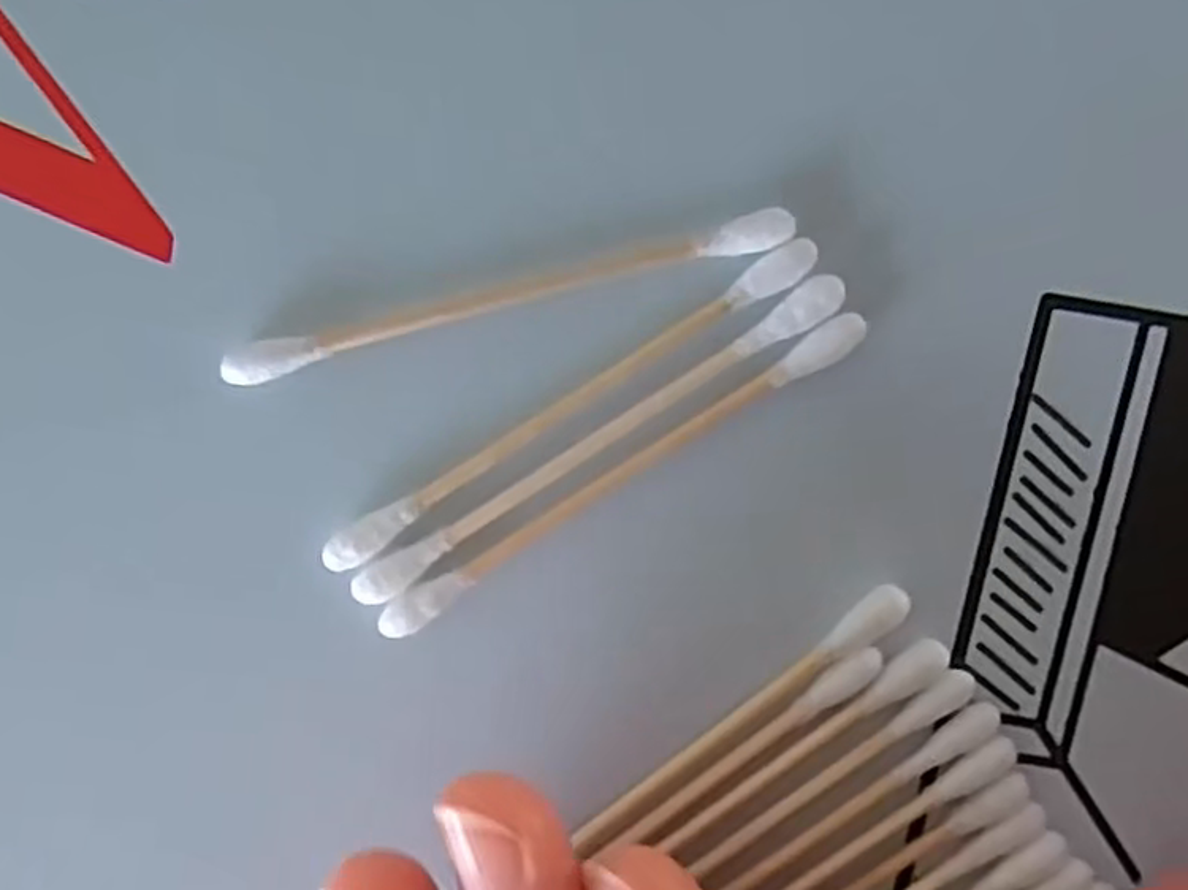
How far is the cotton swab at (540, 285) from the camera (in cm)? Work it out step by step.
Edges: (218, 373), (797, 219)
Physical size ≈ 7.4 cm
Size in the image = √((797 - 218)² + (373 - 219)²) = 599 px
Focal length ≈ 1010 px
Depth = focal length × physical size / size in the image = 1010 × 7.4 / 599 = 12.5 cm
